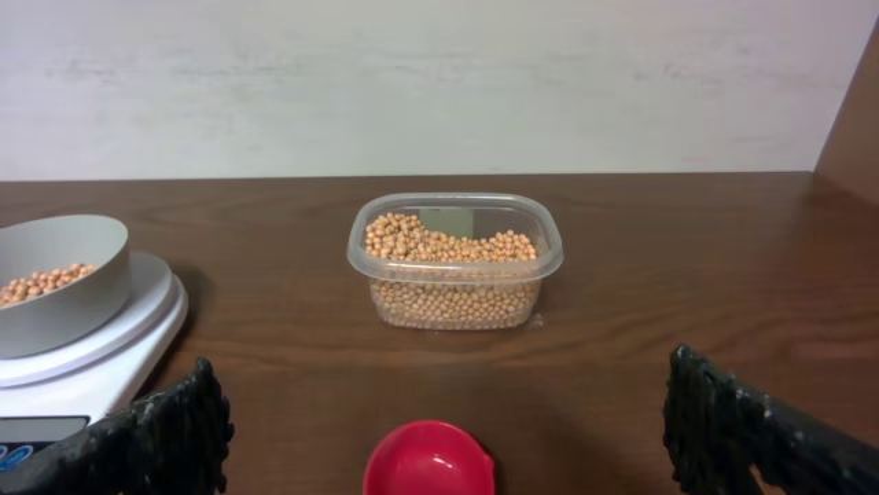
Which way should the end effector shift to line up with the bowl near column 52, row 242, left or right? left
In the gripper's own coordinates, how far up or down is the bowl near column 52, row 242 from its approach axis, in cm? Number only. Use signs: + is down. 6.6
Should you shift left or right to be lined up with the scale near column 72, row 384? left
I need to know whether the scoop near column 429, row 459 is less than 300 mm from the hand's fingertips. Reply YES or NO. YES.
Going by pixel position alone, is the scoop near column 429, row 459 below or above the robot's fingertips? Below.
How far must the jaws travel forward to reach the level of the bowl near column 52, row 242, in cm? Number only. 23.2
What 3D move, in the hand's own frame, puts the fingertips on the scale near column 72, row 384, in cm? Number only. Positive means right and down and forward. -23.0, 12.4, 14.3
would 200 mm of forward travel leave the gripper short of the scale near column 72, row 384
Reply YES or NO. NO.
